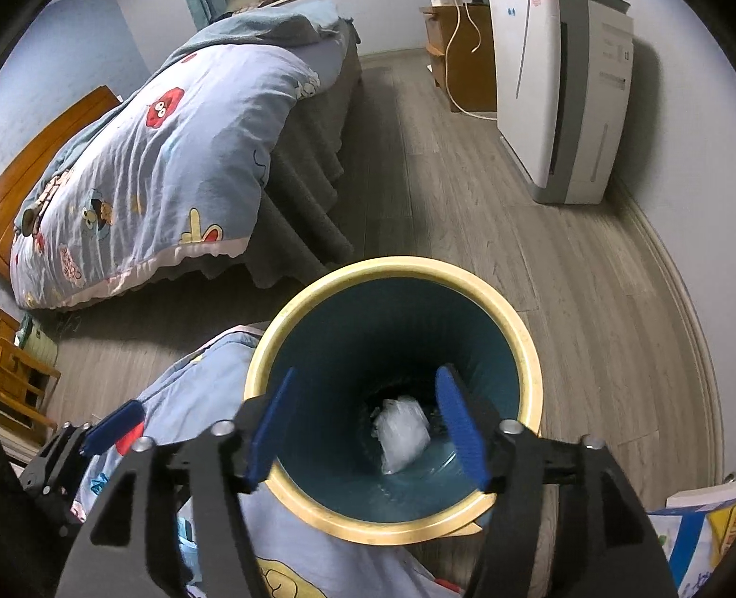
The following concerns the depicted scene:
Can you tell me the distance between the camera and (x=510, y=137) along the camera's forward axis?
710mm

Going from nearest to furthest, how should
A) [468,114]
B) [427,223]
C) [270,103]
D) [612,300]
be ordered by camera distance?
[270,103] < [612,300] < [427,223] < [468,114]

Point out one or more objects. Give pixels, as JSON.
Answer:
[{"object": "crumpled clear plastic wad", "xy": [401, 433]}]

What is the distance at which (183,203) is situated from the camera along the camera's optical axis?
0.857 ft

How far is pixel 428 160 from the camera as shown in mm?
830

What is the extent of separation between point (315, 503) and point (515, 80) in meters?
0.902

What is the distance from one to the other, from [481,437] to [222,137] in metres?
0.322

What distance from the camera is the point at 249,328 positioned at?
1.120 ft

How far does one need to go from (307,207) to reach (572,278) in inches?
21.52

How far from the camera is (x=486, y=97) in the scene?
0.914 metres

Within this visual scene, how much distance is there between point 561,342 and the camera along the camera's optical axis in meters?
0.449

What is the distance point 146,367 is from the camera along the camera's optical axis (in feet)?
2.073

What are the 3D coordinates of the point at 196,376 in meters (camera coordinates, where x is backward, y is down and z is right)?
(-0.295, 0.092, -0.205)

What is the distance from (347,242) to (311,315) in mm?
263

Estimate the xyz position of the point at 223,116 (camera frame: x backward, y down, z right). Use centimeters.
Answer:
(-23.8, -19.6, -15.4)

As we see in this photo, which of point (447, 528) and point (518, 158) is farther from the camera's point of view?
point (518, 158)

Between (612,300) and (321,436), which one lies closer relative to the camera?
(321,436)

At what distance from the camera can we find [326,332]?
31.5 cm
